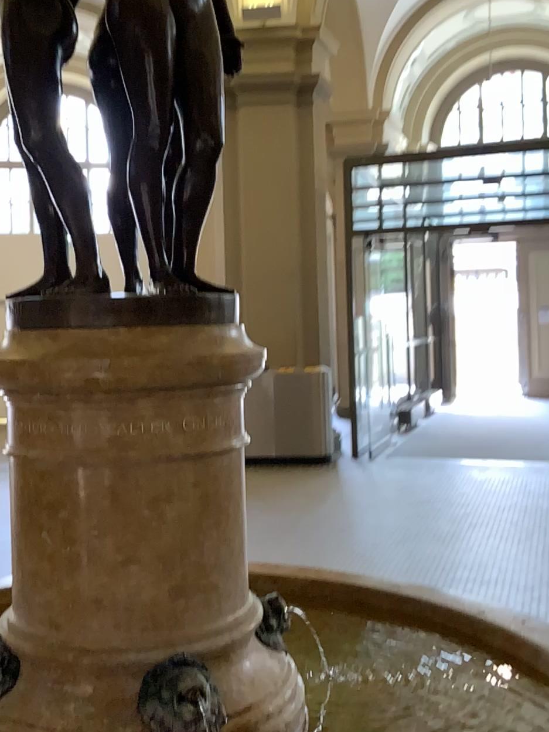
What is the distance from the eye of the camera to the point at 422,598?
237 cm

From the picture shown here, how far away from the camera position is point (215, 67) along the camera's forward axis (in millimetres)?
1680

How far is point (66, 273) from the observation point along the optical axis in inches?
67.1

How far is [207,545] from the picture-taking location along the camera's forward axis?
1.66m

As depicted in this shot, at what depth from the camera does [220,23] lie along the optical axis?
174 cm

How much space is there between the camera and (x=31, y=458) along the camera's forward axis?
5.29 feet

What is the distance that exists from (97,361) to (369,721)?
2.94ft

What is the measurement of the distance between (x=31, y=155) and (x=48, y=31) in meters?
0.22

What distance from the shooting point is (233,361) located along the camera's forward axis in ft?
5.45

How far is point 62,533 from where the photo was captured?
1601 mm

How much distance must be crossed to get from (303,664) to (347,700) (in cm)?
14

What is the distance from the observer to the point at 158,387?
1.59m

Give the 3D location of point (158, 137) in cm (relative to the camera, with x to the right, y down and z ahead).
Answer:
(-20, -40, 160)

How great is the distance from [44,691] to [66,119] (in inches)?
40.4

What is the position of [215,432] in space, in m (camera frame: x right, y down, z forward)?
(-0.10, 0.12, 1.67)

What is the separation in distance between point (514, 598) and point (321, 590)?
494 millimetres

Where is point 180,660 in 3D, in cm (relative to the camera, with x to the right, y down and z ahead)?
(-16, 49, 160)
